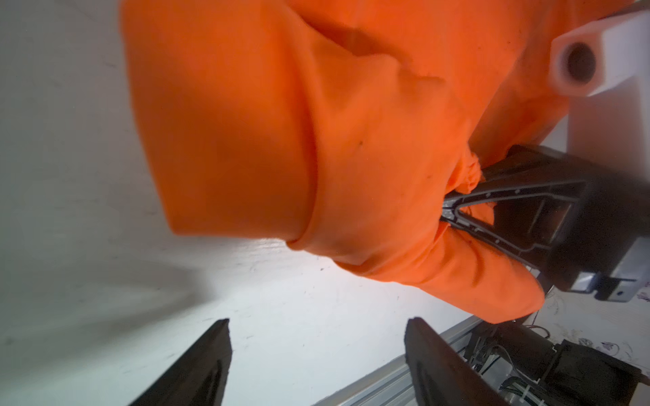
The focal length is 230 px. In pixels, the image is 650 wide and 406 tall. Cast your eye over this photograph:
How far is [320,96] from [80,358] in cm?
12.6

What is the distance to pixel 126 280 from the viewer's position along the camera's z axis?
0.285 feet

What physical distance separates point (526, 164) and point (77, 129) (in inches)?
9.00

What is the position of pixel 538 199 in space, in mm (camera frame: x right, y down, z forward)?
(138, 0, 145)

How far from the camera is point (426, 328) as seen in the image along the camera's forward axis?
8.3cm

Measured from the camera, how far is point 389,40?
10.5 cm

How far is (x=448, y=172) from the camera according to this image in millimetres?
94

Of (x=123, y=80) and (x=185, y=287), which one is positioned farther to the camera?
(x=185, y=287)

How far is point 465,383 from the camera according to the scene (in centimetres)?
6.1

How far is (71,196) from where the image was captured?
0.238ft

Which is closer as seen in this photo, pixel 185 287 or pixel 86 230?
pixel 86 230

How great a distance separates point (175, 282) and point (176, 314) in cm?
1.6

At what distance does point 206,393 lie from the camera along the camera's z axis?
0.079 m

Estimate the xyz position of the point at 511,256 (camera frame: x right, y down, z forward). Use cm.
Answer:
(13.3, 3.7, 15.9)

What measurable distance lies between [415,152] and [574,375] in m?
0.456

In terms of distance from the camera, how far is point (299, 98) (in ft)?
0.211

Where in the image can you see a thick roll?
(264, 123)
